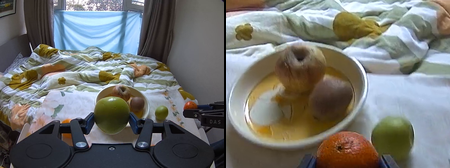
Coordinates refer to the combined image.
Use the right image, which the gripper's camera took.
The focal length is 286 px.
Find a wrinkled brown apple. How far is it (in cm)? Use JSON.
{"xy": [300, 68], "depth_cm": 36.2}
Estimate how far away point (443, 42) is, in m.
0.79
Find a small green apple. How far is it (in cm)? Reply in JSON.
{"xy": [393, 137], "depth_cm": 29.7}
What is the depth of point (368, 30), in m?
0.77
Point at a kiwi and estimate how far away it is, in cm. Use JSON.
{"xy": [332, 98], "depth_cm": 34.6}
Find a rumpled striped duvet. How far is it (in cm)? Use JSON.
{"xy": [380, 12], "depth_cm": 91.4}
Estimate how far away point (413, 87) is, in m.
0.41
